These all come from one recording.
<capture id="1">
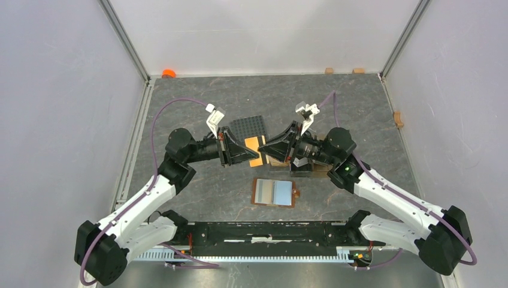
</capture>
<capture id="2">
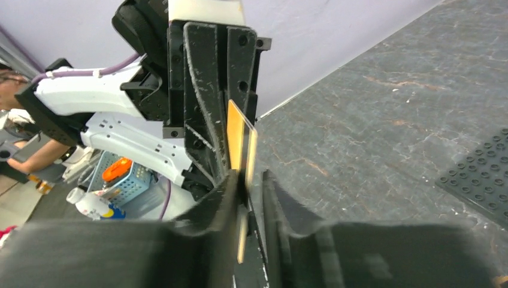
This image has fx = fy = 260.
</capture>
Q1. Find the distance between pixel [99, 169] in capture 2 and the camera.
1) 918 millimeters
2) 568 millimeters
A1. 1) 918 millimeters

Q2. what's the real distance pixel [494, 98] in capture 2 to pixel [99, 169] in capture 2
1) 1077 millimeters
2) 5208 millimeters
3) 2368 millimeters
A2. 1) 1077 millimeters

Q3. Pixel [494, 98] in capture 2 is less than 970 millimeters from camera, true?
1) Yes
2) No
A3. 1) Yes

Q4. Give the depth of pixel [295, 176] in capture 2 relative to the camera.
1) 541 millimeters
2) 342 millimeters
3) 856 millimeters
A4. 1) 541 millimeters

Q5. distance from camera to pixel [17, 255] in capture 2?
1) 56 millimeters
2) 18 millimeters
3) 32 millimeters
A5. 3) 32 millimeters

